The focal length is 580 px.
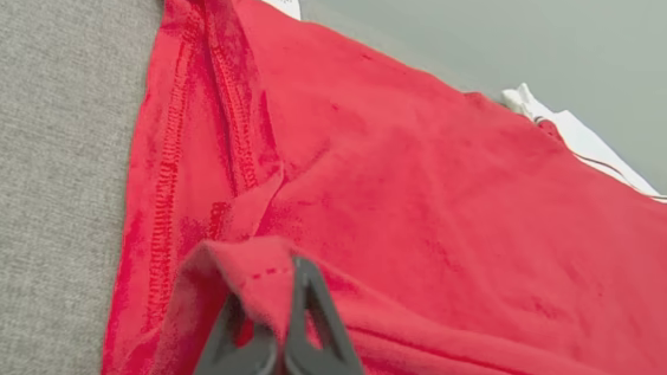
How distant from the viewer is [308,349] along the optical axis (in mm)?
80

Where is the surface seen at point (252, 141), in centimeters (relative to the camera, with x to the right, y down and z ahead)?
(-3.1, -1.8, 22.2)

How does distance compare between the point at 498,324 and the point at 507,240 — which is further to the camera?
the point at 507,240

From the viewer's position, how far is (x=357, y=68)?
0.332 m

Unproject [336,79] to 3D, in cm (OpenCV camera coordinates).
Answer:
(0.1, -5.5, 30.7)

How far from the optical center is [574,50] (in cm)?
83.6

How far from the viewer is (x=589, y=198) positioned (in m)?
0.382

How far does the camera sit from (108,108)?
0.669ft

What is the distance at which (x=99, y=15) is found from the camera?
9.50 inches

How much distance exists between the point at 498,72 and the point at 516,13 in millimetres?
85

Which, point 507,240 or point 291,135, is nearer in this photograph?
point 291,135

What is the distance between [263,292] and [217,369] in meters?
0.016

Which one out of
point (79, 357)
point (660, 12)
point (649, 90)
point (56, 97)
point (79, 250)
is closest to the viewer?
point (79, 357)

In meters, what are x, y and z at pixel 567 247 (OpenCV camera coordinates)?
(0.123, 0.033, 0.323)

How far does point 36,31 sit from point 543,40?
73.1 cm

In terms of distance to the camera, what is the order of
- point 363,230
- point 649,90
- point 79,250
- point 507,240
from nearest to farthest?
1. point 79,250
2. point 363,230
3. point 507,240
4. point 649,90

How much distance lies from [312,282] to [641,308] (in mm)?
290

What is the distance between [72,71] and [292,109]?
9.5 cm

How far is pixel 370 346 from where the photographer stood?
14.3 cm

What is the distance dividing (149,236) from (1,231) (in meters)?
0.042

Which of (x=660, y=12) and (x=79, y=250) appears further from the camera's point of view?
(x=660, y=12)

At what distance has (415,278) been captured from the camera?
0.772ft

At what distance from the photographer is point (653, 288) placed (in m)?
0.350
